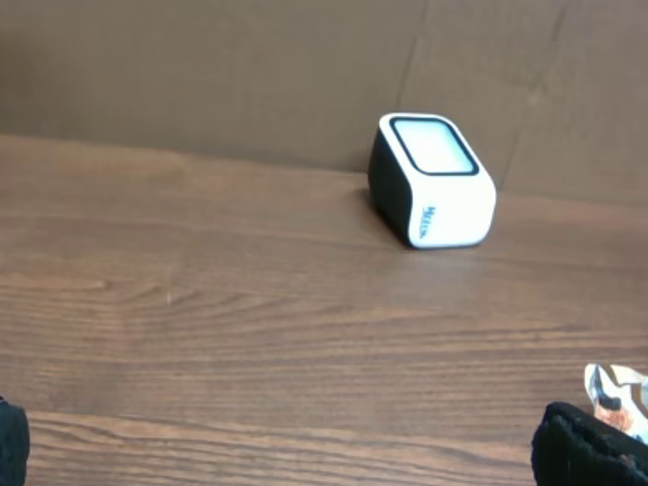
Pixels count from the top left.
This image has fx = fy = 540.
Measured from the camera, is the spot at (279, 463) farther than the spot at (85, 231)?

No.

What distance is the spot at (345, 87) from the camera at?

58.8 centimeters.

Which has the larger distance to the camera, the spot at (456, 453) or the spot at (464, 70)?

The spot at (464, 70).

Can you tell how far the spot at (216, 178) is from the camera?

55.9 centimeters.

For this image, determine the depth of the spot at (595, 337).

43.5 centimeters.

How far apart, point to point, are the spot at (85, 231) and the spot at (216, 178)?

16.3 centimeters.

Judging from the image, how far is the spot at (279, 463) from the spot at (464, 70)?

46.2 centimeters.

